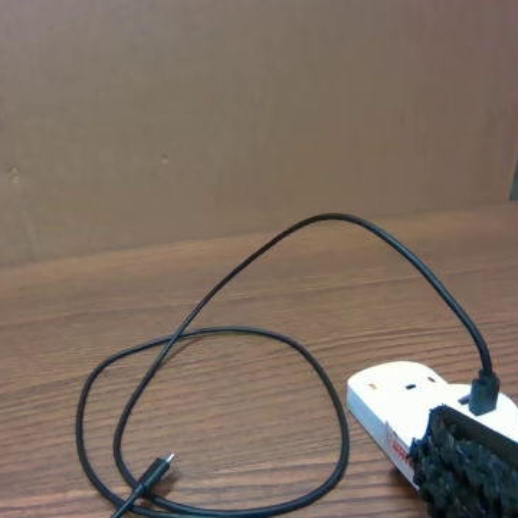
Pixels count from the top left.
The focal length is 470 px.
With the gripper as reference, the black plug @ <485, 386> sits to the right.
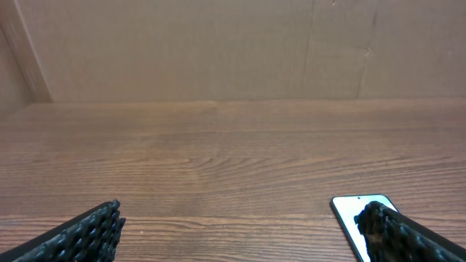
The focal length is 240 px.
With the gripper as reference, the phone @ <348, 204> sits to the right.
